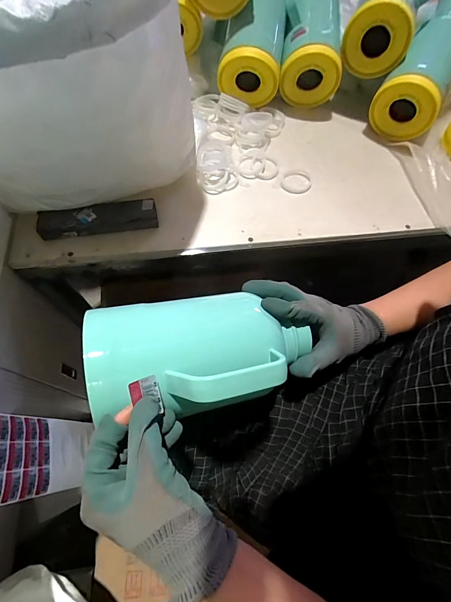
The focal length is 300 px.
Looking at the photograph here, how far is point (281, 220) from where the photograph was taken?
60.6 cm

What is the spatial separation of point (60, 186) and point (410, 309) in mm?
533

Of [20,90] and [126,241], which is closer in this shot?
[20,90]

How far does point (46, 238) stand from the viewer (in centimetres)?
53.0

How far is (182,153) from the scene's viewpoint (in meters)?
0.574

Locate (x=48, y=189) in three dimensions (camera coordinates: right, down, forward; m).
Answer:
(-0.268, -0.168, 0.456)

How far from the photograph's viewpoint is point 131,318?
1.108ft

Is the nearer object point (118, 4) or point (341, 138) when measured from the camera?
point (118, 4)

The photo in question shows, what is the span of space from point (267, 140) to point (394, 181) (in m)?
0.313

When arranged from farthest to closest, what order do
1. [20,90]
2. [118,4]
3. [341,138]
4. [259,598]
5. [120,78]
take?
[341,138] → [120,78] → [20,90] → [118,4] → [259,598]

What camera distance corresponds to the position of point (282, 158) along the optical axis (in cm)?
69.1

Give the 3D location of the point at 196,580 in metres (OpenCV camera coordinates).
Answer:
(-0.020, 0.194, 0.210)

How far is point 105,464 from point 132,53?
16.11 inches

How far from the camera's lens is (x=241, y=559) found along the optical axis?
24.6cm

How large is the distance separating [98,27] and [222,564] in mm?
468

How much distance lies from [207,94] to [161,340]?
738 mm

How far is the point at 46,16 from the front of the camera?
0.812ft

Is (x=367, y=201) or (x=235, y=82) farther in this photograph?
(x=235, y=82)

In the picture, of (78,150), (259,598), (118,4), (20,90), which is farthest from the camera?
(78,150)

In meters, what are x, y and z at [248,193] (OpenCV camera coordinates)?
(0.048, -0.226, 0.635)

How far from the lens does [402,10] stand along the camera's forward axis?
27.46 inches

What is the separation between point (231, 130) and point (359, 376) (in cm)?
62.5

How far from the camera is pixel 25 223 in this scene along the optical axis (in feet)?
1.779
